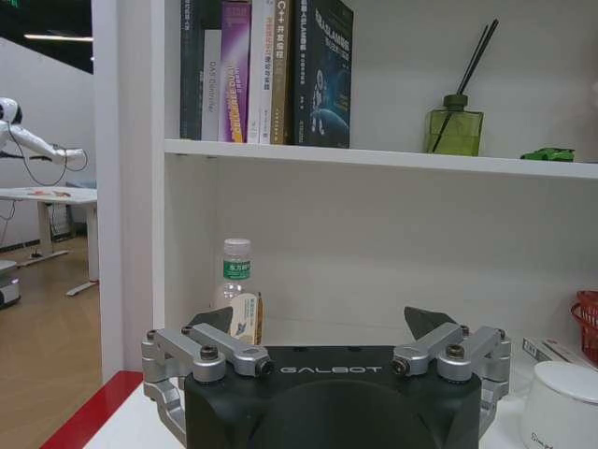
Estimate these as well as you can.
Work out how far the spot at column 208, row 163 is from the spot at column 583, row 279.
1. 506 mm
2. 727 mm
2
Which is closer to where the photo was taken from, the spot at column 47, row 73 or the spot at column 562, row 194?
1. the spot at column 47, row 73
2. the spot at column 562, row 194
2
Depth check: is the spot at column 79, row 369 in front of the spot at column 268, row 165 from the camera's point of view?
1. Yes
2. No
2
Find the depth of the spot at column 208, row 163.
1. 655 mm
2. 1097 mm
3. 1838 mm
1
